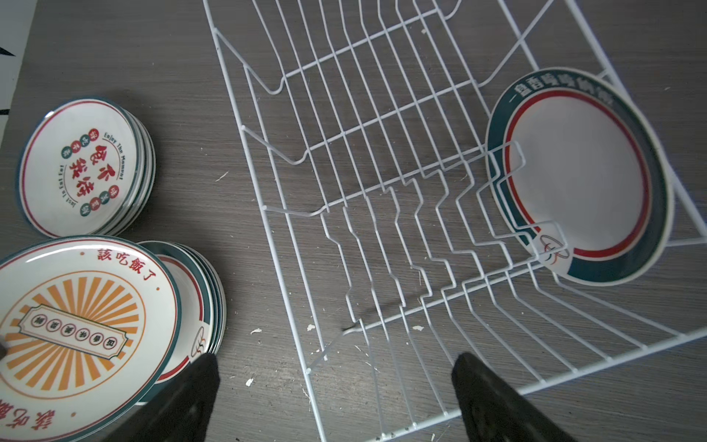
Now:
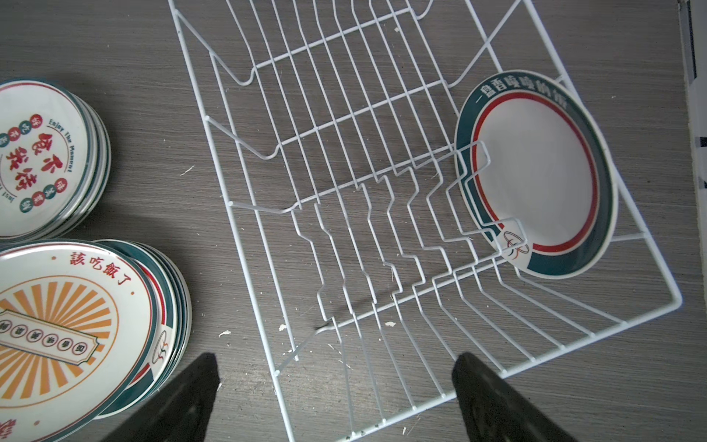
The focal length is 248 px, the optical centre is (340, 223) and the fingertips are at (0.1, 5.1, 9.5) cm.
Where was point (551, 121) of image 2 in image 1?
[595, 119]
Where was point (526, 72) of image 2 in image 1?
[566, 70]
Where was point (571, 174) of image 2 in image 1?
[619, 175]
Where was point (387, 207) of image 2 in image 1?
[415, 210]
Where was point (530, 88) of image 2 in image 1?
[571, 86]
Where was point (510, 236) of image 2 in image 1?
[548, 240]
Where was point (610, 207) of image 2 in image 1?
[664, 210]
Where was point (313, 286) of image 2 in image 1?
[340, 287]
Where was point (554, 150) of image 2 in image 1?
[597, 149]
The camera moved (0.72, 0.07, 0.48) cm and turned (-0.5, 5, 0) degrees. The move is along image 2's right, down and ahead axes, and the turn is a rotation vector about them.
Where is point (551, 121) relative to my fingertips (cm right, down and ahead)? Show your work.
Match in image 1: (595, 119)
Lens distortion: small
Without the rotation = (595, 119) rotated by (0.5, -5, 0) degrees = (555, 125)
Parallax in x = 555 − 551 = 4 px, too small to triangulate
Depth by eye ≈ 19.1 cm
Right of the camera ≈ 16.4 cm
Down from the camera ≈ -7.3 cm
From the fingertips = (right, down, depth) − fingertips = (16.4, -7.3, 19.1) − (0.1, 5.1, 9.5) = (16.3, -12.4, 9.6) cm
Between the fingers? no
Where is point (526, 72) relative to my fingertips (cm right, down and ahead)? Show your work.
Match in image 1: (566, 70)
Lens distortion: small
Without the rotation = (566, 70) rotated by (0.5, -5, 0) degrees = (530, 78)
Parallax in y = 78 − 72 = 6 px, too small to triangulate
Depth by eye ≈ 19.3 cm
Right of the camera ≈ 14.6 cm
Down from the camera ≈ -11.0 cm
From the fingertips = (right, down, depth) − fingertips = (14.6, -11.0, 19.3) − (0.1, 5.1, 9.5) = (14.5, -16.1, 9.8) cm
Between the fingers? no
